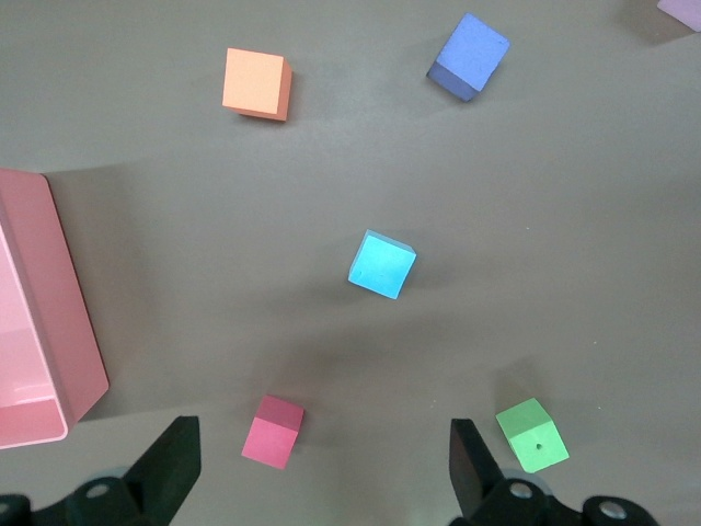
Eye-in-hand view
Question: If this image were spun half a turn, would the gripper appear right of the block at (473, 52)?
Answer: Yes.

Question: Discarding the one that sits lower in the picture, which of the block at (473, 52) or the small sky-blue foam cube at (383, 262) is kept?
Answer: The block.

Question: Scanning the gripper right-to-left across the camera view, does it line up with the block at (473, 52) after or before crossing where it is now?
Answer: Before.

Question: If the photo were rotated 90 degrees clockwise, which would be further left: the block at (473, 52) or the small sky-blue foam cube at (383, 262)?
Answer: The small sky-blue foam cube.

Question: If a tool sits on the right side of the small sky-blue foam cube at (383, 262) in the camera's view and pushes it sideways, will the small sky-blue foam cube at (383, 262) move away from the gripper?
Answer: No.

